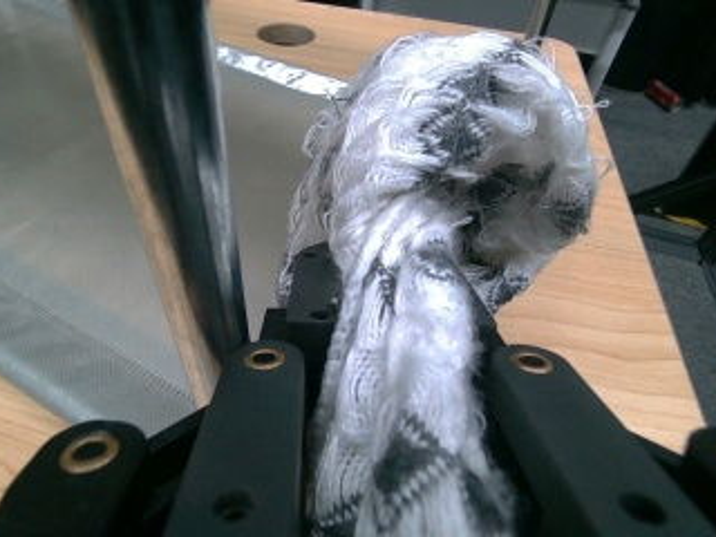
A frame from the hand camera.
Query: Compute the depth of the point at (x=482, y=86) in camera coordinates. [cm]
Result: 9.2 cm
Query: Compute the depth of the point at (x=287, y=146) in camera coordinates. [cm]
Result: 29.2 cm
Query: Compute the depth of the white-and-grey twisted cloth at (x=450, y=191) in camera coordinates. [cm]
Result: 9.8 cm
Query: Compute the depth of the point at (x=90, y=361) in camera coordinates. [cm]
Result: 18.0 cm
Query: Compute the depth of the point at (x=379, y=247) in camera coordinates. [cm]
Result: 8.9 cm
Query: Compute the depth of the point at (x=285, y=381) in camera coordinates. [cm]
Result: 6.9 cm
